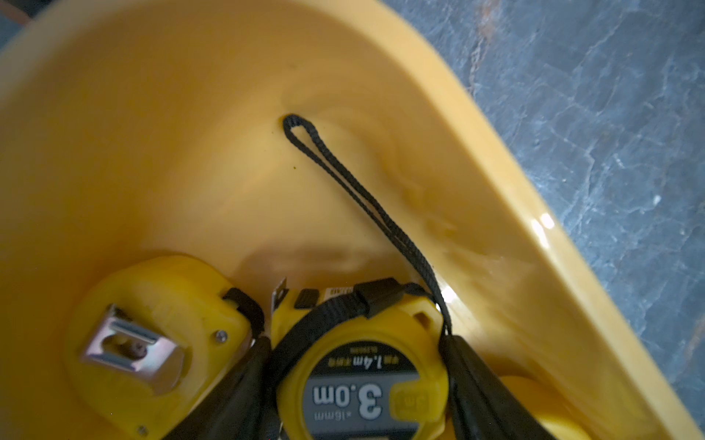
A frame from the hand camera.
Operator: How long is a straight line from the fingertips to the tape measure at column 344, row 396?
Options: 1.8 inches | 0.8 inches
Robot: 0.8 inches
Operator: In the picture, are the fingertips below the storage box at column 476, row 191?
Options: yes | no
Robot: yes
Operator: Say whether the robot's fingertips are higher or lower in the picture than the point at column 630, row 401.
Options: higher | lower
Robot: higher
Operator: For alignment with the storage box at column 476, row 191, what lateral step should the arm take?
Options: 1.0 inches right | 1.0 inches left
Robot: 1.0 inches right
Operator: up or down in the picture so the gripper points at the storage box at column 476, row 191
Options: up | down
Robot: up
